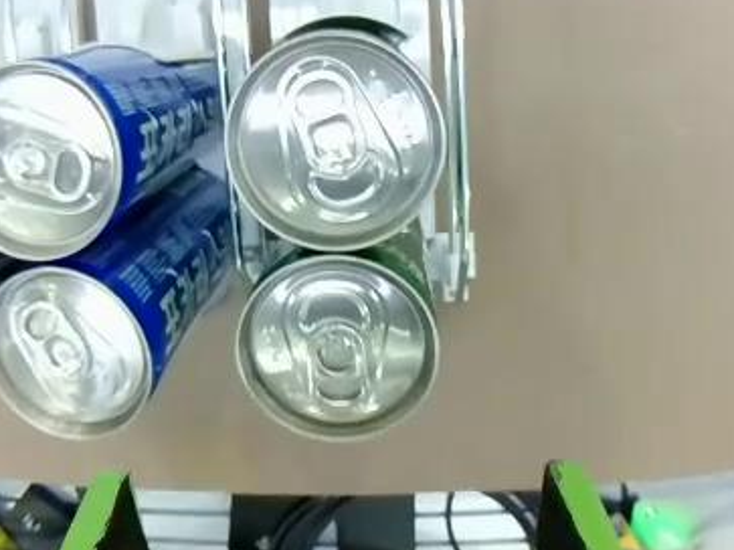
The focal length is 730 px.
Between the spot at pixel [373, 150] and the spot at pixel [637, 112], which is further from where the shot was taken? The spot at pixel [637, 112].
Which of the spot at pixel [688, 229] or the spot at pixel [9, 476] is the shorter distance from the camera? The spot at pixel [688, 229].
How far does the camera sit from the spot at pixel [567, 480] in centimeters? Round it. 13 centimeters.
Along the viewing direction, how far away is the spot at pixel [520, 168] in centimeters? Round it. 31 centimeters.
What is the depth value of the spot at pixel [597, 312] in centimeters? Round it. 33 centimeters.
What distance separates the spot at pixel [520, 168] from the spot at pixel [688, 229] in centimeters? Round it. 9 centimeters.
